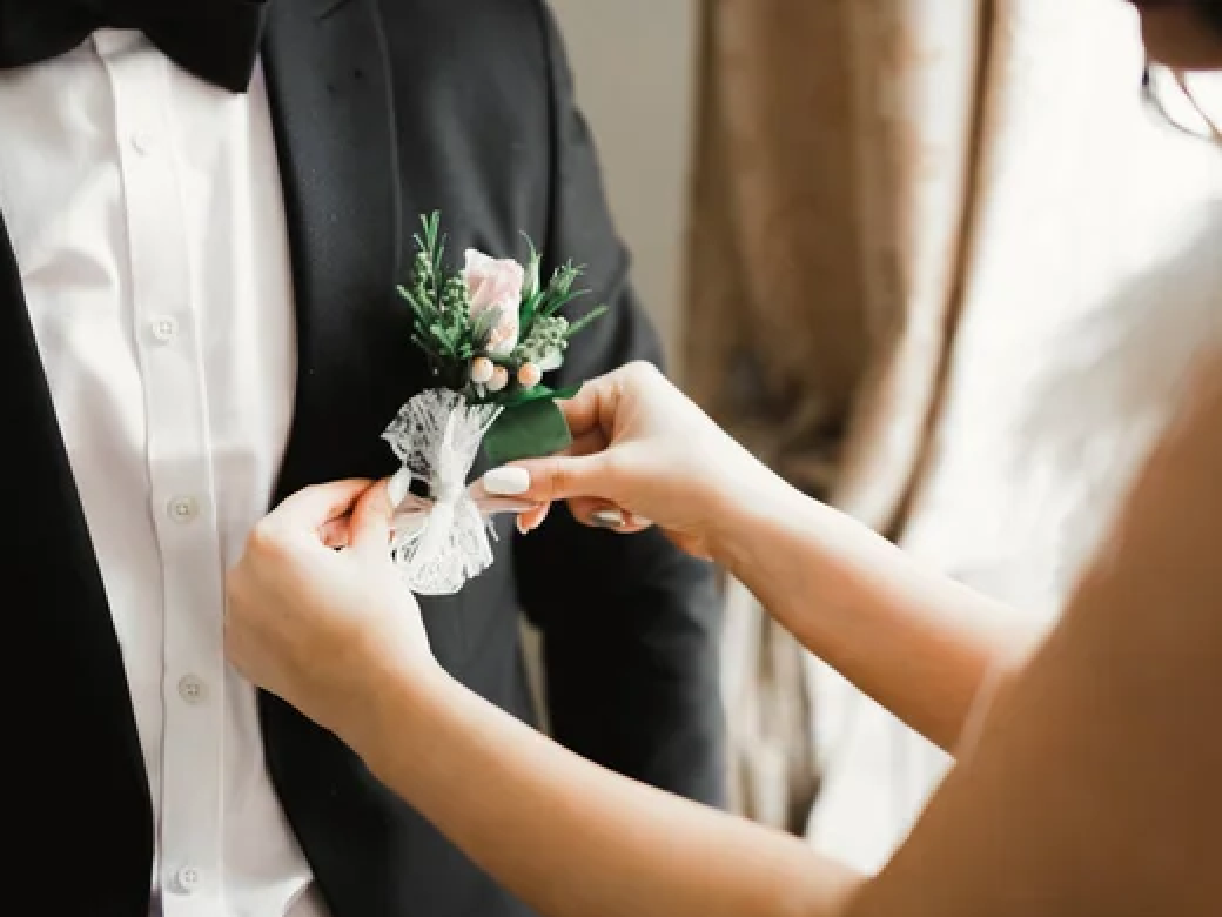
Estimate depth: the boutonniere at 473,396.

38.5 inches.

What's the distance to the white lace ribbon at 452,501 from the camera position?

38.7 inches.

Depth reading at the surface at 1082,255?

49.5 inches.

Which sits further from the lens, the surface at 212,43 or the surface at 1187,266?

The surface at 1187,266.

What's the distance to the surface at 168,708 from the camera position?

39.6 inches.

